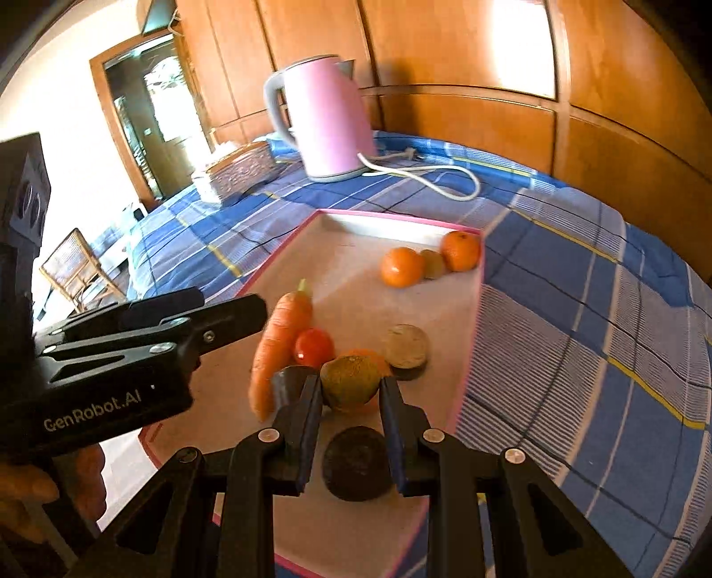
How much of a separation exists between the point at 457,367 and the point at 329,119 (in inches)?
16.71

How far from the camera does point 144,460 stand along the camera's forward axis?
152 millimetres

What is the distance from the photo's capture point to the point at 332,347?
18.9cm

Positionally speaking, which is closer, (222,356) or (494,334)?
(494,334)

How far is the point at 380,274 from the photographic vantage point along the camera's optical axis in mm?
255

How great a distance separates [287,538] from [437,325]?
0.18 meters

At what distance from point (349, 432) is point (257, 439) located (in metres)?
0.08

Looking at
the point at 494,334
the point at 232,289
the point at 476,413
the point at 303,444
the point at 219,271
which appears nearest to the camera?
the point at 303,444

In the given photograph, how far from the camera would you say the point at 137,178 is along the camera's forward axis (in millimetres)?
1735

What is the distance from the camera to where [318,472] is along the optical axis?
0.475ft

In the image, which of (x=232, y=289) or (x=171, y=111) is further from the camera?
(x=171, y=111)

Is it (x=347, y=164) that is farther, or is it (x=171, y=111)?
(x=171, y=111)

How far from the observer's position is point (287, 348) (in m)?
0.19

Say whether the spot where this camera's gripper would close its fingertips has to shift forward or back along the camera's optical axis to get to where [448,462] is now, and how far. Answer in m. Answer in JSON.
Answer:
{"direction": "back", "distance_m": 0.067}

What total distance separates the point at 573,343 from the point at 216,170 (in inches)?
24.45

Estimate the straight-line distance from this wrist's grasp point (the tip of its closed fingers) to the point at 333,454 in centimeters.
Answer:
4.2

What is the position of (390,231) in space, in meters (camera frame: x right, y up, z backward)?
(0.045, 0.085, -0.284)

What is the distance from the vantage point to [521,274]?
231 mm

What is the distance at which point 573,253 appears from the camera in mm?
237

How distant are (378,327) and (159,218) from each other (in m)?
0.77

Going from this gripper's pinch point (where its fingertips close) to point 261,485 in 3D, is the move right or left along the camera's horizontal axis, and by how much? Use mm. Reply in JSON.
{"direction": "left", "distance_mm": 23}

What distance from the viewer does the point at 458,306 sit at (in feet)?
0.70

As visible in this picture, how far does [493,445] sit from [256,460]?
14.3 cm

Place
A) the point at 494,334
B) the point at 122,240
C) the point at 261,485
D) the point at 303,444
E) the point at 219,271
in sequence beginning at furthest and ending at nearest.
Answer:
the point at 122,240, the point at 219,271, the point at 494,334, the point at 303,444, the point at 261,485

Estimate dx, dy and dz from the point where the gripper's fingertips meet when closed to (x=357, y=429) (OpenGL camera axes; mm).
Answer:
(3, -30, -14)

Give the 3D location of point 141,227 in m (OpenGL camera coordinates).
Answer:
(-0.650, 0.258, -0.644)

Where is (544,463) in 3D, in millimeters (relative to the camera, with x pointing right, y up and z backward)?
(123, -97, -120)
